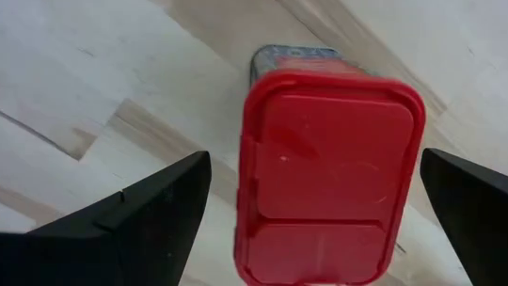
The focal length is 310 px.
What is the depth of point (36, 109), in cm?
14.4
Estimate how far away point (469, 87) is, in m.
0.16
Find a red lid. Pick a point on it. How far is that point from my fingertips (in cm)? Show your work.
Where the fingertips would meet: pixel (324, 166), depth ≈ 10.9 cm
Red lid: pixel (324, 173), depth ≈ 7.8 cm
Ahead = object depth − fingertip depth = 7.8 − 10.9 = -3.1 cm
Right of the fingertips ≈ -0.3 cm
Down from the fingertips ≈ -0.3 cm
Straight-line distance = √(ahead² + right² + down²) = √((-3.1)² + (-0.3)² + (-0.3)²) = 3.1 cm
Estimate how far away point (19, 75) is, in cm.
13.9
